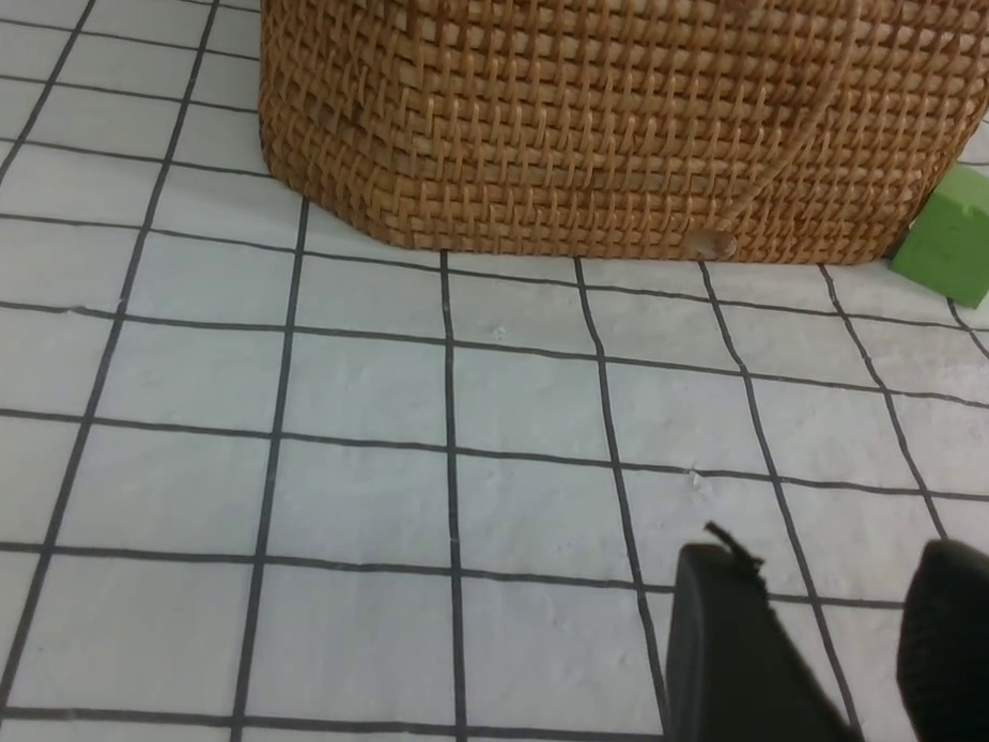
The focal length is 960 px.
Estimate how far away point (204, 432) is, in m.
0.26
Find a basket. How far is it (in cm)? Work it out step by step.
Position in the image: (619, 112)
Edge pixels: (259, 118), (982, 118)
Size in pixels = 982 - 259 = 723 px
Physical size ≈ 24.6 cm
Depth = focal length · physical size / size in pixels = 960 · 24.6 / 723 = 32.7 cm
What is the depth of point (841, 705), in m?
0.23
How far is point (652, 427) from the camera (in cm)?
29.0
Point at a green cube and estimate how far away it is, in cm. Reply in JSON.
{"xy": [962, 232], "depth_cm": 35.1}
